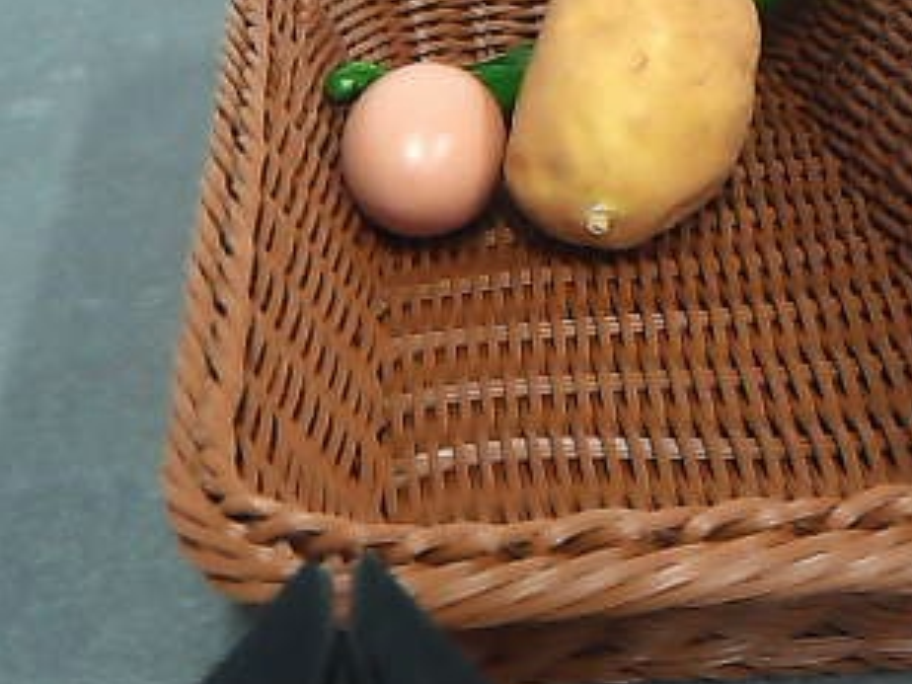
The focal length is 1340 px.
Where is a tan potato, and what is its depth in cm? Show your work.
Position in the image: (638, 84)
Opposite edges: (530, 61), (744, 130)
Span in pixels = sqrt((744 - 530)**2 + (130 - 61)**2) = 225 px
Actual span ~ 5.4 cm
Depth = focal length * actual span / span in pixels = 1340 * 5.4 / 225 = 32.2 cm
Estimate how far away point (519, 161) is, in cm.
33.0
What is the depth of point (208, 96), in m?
0.473
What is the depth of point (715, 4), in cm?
32.8
